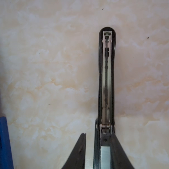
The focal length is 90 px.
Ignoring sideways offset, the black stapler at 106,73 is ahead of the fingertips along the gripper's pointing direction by 74 millimeters.
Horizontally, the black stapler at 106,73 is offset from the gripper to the right.
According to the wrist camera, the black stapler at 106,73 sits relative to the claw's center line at 37 millimeters up.
